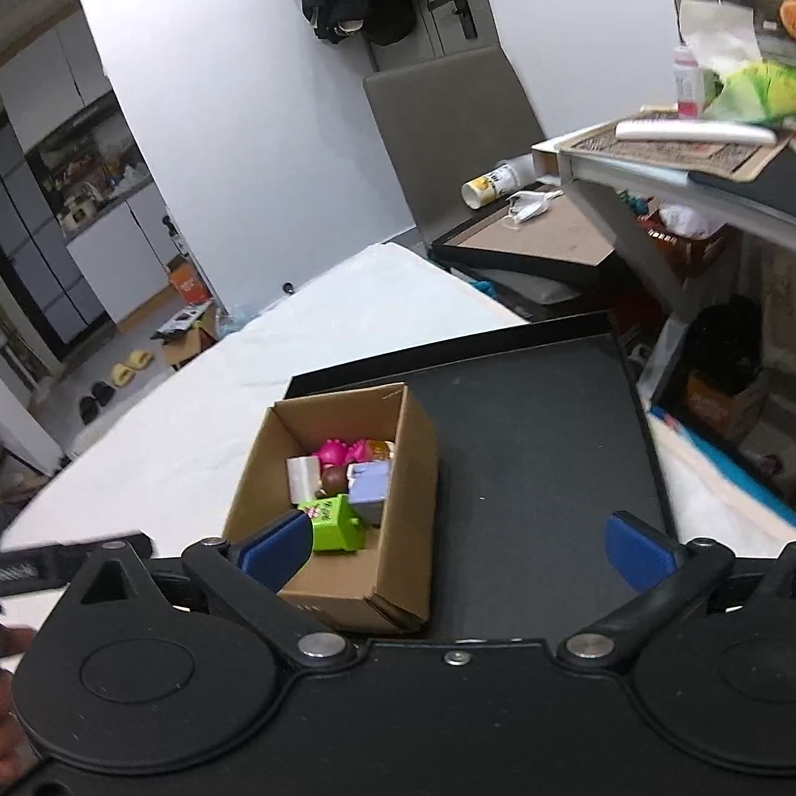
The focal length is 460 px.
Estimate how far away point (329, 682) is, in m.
0.05
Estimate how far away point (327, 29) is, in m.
1.08
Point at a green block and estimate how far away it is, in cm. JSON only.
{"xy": [337, 526], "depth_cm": 37.0}
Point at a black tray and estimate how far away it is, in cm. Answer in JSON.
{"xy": [544, 443], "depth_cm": 43.6}
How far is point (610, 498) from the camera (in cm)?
37.8
